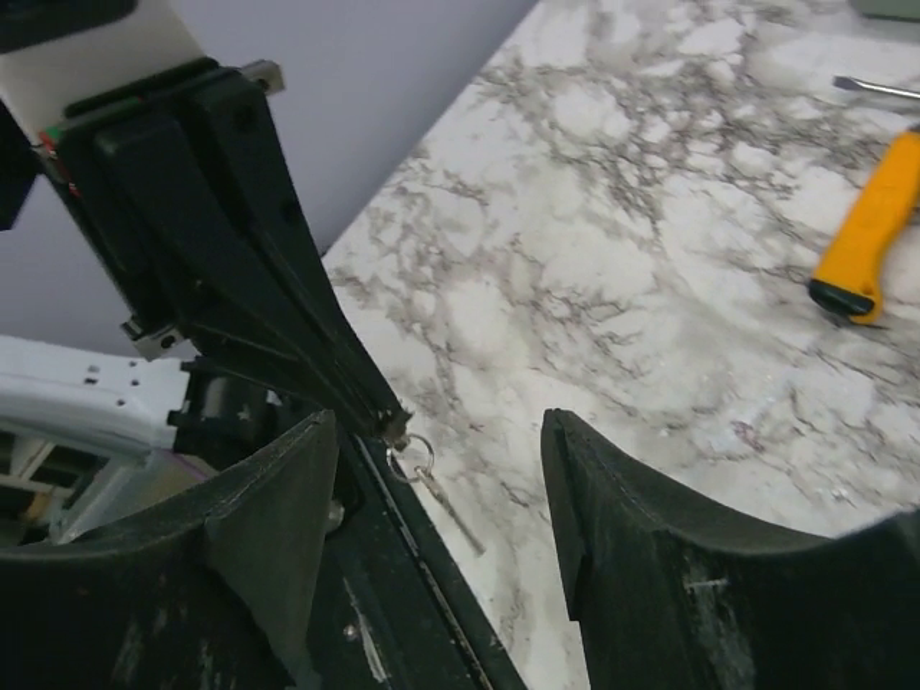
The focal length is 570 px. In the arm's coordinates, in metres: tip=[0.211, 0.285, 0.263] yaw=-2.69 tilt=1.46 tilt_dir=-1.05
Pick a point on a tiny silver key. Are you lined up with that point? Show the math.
Tiny silver key: pixel (423, 473)
Where the gripper would land, going straight down: (700, 574)
Offset right in the image ≈ -0.201 m
Offset up in the image ≈ 0.102 m
Image right, in the arm's axes = (cos(yaw), sin(yaw)) = (cos(-2.69), sin(-2.69)) = (-0.900, -0.436)
Image up, in the arm's axes = (-sin(yaw), cos(yaw)) = (0.436, -0.900)
Move = offset right * image right + offset up * image up = -0.201 * (-0.900, -0.436) + 0.102 * (0.436, -0.900) = (0.225, -0.004) m
New position = tip + move = (0.211, 0.285) + (0.225, -0.004) = (0.436, 0.281) m
Distance to move = sqrt(0.225^2 + (-0.004)^2) = 0.225 m
Lined up (within 0.02 m)? 0.225 >= 0.02, so no
